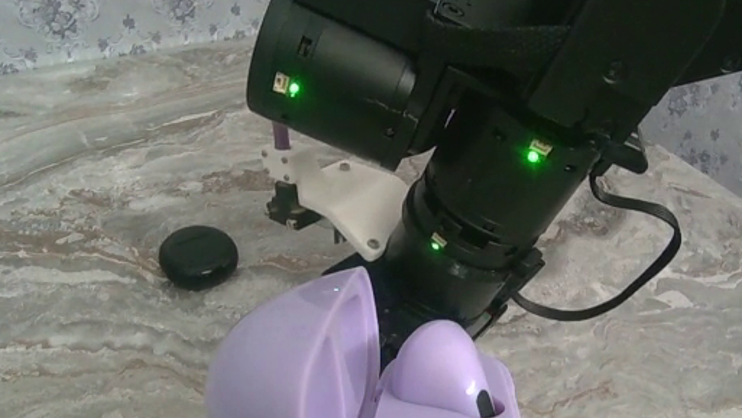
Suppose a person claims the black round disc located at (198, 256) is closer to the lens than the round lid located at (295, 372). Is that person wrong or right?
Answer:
wrong
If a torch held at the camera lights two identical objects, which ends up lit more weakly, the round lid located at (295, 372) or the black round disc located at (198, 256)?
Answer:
the black round disc
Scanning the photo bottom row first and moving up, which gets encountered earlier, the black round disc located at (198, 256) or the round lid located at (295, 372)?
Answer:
the round lid
